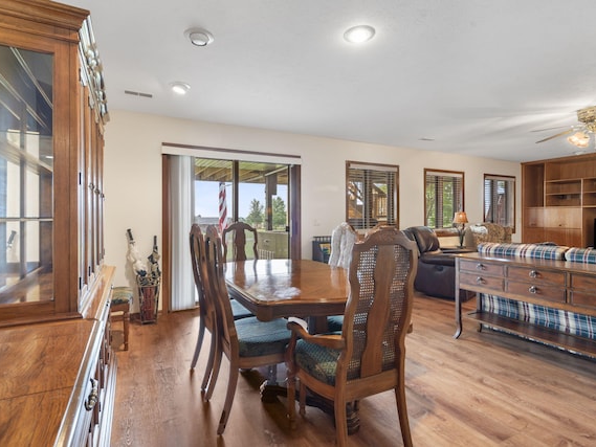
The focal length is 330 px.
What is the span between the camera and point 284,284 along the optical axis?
224 cm

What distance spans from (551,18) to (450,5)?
0.72m

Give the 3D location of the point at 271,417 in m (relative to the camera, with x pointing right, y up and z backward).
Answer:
(-0.16, -1.18, -2.01)

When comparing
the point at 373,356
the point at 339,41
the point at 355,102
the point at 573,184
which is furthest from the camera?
the point at 573,184

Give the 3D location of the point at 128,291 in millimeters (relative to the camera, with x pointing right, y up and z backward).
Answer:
(-1630, -654, -3149)

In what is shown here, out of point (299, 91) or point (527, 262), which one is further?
point (299, 91)

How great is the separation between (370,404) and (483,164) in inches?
268

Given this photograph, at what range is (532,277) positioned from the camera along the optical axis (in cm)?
272

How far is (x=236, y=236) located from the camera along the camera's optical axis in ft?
11.9

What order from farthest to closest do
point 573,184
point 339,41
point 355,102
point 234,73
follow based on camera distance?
1. point 573,184
2. point 355,102
3. point 234,73
4. point 339,41

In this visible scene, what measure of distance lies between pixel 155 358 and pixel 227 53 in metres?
2.59

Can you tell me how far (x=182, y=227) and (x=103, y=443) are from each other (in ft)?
9.59

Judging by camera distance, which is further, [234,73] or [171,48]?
[234,73]

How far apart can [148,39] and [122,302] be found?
2.16 m

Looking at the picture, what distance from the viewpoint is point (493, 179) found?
7.53 m

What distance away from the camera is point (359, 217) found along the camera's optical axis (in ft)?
19.5

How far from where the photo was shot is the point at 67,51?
1283mm

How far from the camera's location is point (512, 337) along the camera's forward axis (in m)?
3.31

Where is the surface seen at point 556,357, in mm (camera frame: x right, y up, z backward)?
(2181, -1131, -2833)

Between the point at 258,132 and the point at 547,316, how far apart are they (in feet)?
13.1

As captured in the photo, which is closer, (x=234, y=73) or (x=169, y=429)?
(x=169, y=429)

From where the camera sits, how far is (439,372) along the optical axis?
2.57 metres

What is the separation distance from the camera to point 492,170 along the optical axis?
295 inches
